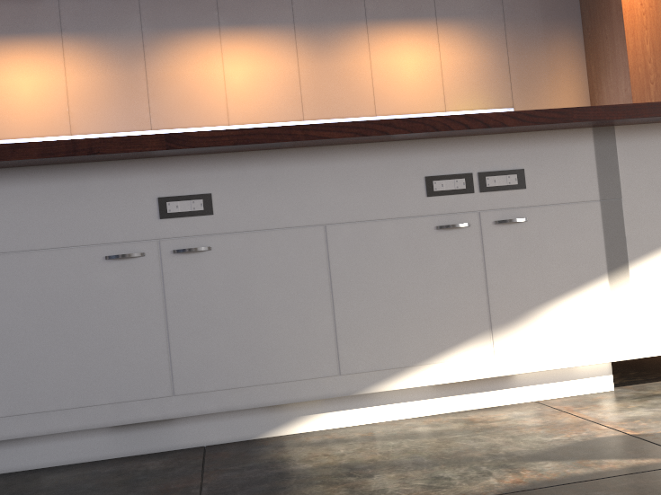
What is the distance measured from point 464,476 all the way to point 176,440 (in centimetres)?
106

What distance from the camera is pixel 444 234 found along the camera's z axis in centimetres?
260

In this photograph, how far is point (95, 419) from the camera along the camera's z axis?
2425 millimetres

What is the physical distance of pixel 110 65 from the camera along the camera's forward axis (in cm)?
511

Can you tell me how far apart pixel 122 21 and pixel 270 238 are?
3171mm

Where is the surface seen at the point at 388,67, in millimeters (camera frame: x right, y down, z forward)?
(393, -1208, 5355)

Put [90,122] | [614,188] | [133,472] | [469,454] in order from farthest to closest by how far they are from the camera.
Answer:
[90,122] → [614,188] → [133,472] → [469,454]

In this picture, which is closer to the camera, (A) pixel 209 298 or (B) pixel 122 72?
(A) pixel 209 298

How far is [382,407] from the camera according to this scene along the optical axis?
2.60m

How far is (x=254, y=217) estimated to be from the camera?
2520 millimetres

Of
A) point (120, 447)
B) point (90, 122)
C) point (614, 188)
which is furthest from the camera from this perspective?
point (90, 122)

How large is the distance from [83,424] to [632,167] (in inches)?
77.9

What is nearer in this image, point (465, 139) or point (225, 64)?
point (465, 139)

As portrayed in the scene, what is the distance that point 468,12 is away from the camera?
5.45 meters

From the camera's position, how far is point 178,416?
2458 mm

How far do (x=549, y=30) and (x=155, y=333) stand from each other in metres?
4.11

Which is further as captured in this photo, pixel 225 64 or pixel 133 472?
pixel 225 64

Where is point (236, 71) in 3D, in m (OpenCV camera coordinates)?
(-0.60, -1.14, 5.21)

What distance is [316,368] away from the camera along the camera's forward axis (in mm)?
2519

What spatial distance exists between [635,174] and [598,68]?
2.95 metres

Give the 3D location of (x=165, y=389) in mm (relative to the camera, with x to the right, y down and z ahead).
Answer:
(-502, 435, 2455)

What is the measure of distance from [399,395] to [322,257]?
528 millimetres

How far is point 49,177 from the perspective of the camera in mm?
2444
